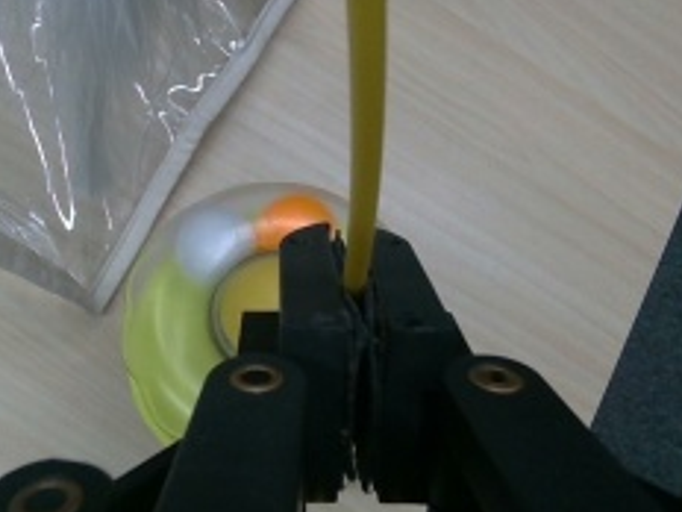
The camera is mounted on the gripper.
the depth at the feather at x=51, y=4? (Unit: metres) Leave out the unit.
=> 0.296
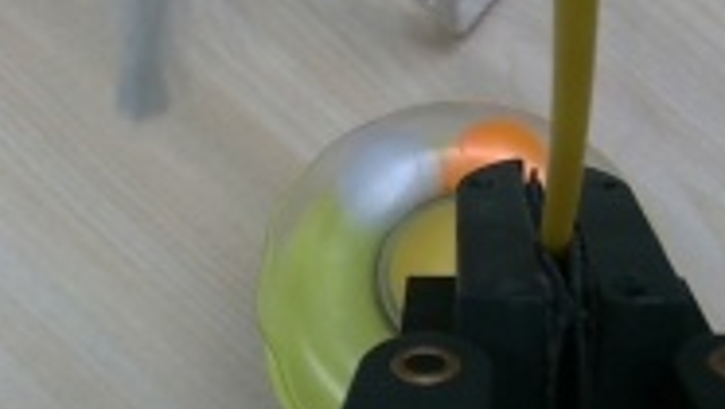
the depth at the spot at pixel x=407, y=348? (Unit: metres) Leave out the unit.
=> 0.077
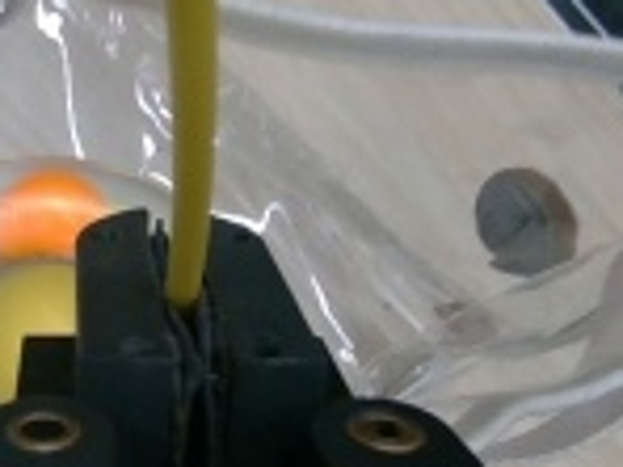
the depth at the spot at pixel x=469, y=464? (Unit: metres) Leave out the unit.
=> 0.073
